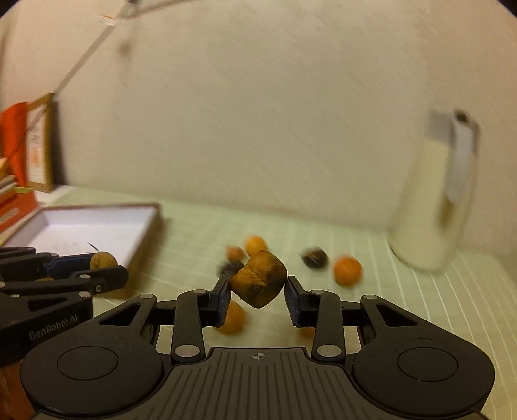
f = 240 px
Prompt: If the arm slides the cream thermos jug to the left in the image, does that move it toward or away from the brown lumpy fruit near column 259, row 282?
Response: toward

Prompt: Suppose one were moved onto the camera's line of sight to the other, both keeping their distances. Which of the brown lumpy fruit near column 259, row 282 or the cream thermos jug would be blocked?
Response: the cream thermos jug

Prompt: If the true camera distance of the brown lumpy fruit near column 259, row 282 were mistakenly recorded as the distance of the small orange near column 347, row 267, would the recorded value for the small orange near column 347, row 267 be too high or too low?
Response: too low

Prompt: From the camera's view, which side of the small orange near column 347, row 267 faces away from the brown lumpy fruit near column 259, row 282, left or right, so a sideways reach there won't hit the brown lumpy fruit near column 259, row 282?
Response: right

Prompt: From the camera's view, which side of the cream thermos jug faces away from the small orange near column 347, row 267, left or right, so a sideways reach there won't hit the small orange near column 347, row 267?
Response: right

